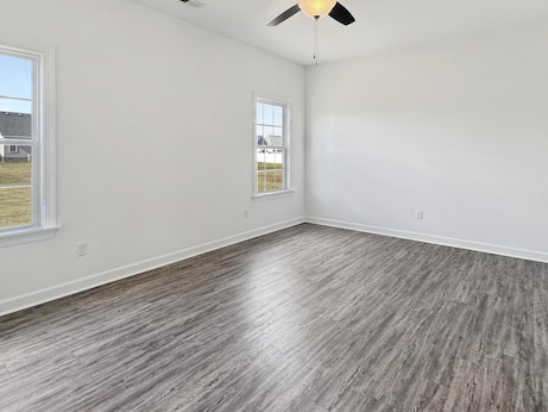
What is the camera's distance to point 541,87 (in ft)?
13.4

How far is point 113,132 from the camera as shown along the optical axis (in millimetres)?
3354

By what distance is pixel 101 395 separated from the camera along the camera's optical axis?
1922 mm

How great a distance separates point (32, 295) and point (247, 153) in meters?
3.18

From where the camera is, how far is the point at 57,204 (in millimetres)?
3007

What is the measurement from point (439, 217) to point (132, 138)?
4.39 metres

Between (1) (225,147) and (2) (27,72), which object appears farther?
(1) (225,147)

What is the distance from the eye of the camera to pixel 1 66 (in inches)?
103

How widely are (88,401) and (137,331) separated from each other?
71 centimetres

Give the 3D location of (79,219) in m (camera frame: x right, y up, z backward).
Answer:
(-1.91, -0.12, -3.19)

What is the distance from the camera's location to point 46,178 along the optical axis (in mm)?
2914

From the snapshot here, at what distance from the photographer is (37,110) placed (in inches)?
111

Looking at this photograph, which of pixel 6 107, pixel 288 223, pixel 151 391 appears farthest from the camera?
pixel 288 223

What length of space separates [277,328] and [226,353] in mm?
479

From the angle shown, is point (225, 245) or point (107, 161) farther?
point (225, 245)

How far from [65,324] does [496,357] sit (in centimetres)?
316

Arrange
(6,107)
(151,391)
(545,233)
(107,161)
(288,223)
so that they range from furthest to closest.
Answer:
(288,223) → (545,233) → (107,161) → (6,107) → (151,391)

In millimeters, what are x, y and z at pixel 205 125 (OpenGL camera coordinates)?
(-939, 1095, -4331)

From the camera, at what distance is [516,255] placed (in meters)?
4.49

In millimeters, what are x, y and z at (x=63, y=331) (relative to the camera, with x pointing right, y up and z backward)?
(-1610, -945, -2556)

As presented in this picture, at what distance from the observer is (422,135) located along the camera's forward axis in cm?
504

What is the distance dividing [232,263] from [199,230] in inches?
27.7

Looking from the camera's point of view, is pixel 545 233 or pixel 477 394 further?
pixel 545 233
